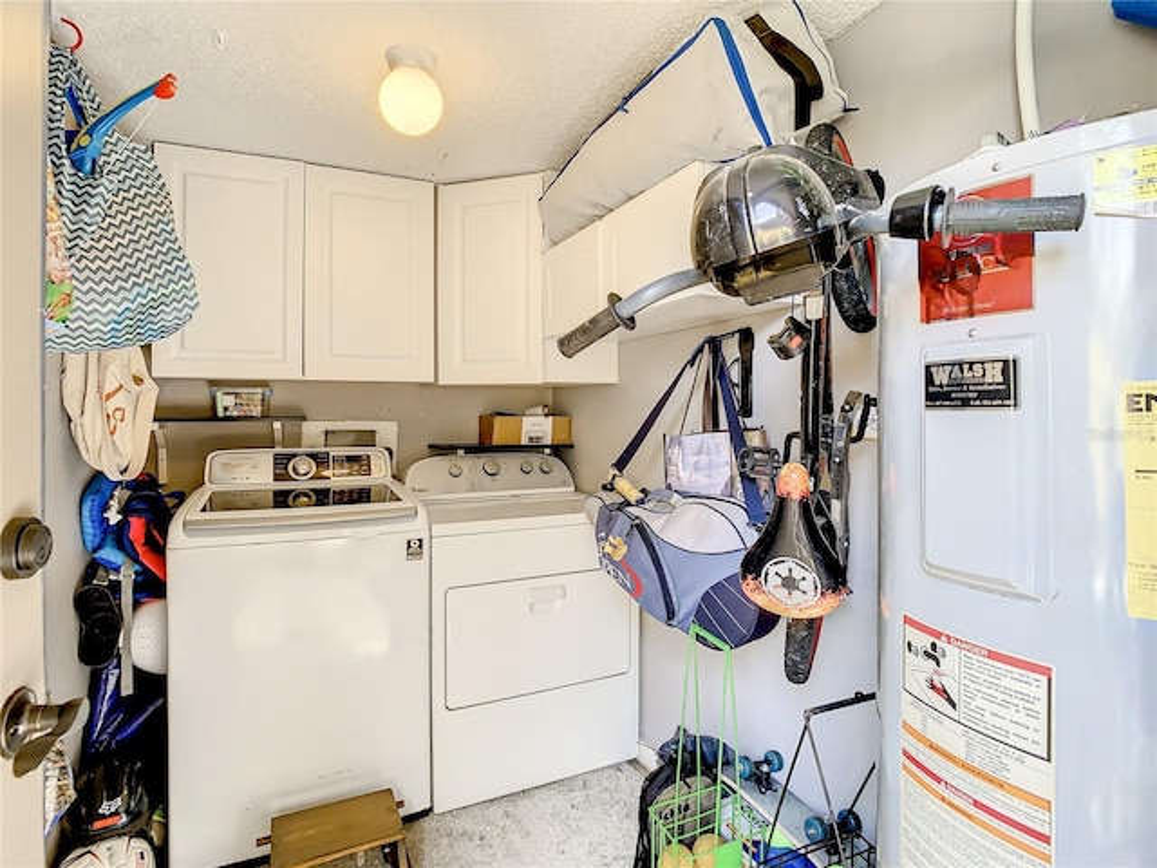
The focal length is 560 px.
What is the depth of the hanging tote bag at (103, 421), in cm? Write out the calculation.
Edges: (110, 350), (110, 479)
Physical size ≈ 34.9 cm
Size in the image = 479 − 350 = 129 px
Depth = focal length × physical size / size in the image = 560 × 34.9 / 129 = 151.5 cm
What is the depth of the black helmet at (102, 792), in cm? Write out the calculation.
Edges: (107, 757), (107, 837)
Physical size ≈ 21.6 cm
Size in the image = 837 − 757 = 80 px
Depth = focal length × physical size / size in the image = 560 × 21.6 / 80 = 151.2 cm
